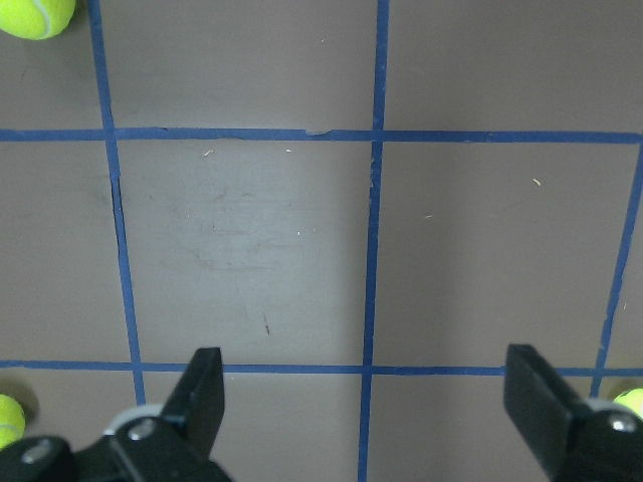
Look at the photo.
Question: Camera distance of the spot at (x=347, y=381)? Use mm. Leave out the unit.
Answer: 491

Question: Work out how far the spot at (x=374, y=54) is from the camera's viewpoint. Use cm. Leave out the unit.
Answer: 39.7

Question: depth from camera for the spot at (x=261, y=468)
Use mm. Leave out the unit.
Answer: 525

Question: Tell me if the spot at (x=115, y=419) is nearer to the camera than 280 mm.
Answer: No

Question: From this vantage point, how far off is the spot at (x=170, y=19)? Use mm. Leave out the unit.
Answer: 391

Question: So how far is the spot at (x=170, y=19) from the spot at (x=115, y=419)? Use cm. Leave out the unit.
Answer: 40.8

